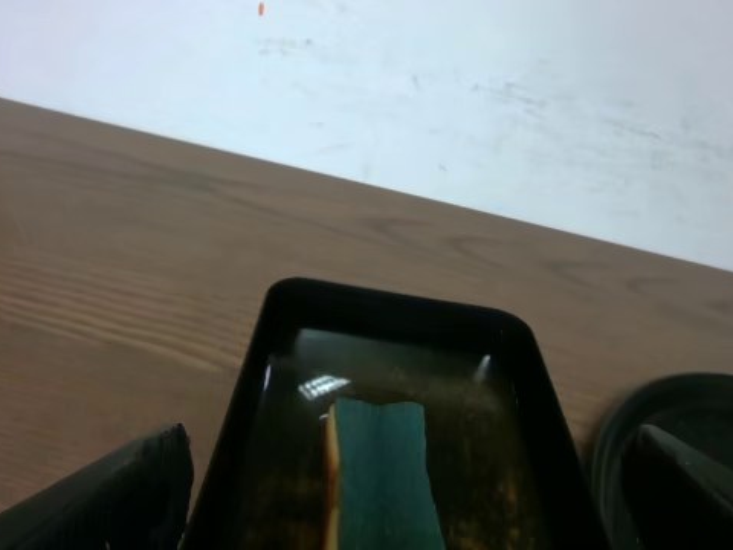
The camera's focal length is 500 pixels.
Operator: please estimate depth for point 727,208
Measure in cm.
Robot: The depth is 55.5cm.
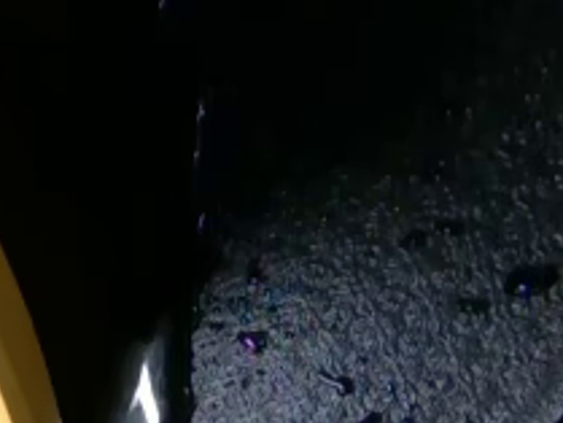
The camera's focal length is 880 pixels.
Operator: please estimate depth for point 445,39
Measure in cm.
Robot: The depth is 8.9cm.
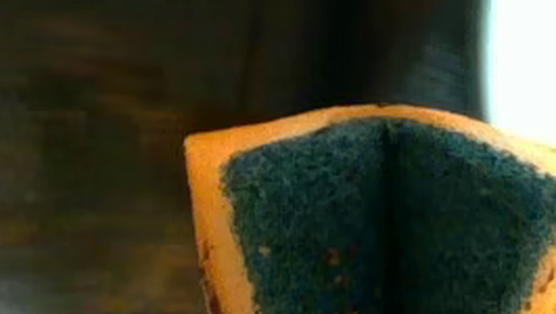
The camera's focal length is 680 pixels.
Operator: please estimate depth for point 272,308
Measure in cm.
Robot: The depth is 8.2cm.
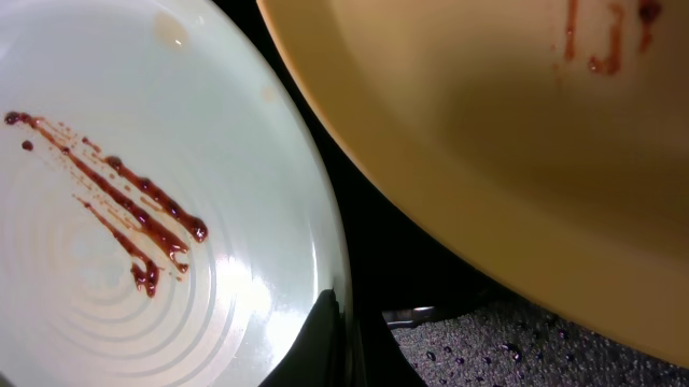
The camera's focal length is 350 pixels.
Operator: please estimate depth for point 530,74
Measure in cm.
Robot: The depth is 6.6cm.
